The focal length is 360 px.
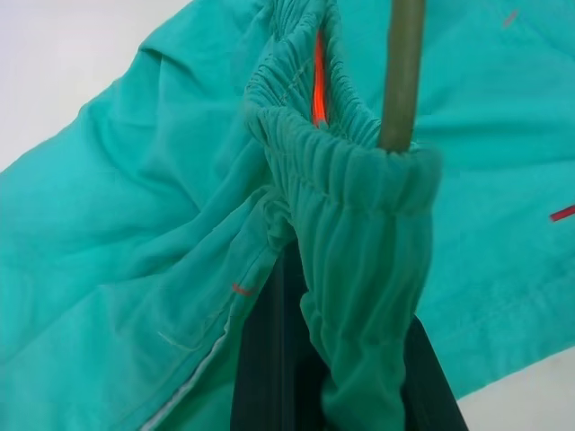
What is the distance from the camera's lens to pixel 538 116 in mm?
170

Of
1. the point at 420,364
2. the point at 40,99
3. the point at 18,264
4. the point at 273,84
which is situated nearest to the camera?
the point at 420,364

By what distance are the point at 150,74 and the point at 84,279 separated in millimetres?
99

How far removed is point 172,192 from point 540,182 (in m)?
0.169

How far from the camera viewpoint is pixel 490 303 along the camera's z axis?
0.517ft

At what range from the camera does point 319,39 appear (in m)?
0.100

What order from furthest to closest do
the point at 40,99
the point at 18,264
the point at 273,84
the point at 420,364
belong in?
the point at 40,99, the point at 18,264, the point at 273,84, the point at 420,364

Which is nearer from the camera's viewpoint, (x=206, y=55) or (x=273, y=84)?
(x=273, y=84)

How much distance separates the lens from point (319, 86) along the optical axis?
3.74 inches

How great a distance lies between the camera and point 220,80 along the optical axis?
0.160 m

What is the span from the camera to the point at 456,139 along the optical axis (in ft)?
0.557

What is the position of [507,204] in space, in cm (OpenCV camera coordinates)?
(10.3, -0.6, 16.4)

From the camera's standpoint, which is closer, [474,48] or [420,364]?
[420,364]

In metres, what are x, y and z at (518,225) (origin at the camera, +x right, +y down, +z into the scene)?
(0.107, 0.004, 0.163)

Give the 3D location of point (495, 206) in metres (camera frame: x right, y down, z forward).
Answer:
(0.097, -0.005, 0.164)

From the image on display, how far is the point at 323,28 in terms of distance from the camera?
0.101m

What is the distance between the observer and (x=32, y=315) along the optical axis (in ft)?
0.475

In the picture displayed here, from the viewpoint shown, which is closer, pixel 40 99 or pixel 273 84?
pixel 273 84

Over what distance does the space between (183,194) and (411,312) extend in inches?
4.32

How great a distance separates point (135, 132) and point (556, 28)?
215mm

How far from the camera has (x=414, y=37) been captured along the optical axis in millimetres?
52

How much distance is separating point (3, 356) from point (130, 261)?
6.7 centimetres

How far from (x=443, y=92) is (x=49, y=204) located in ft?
0.627
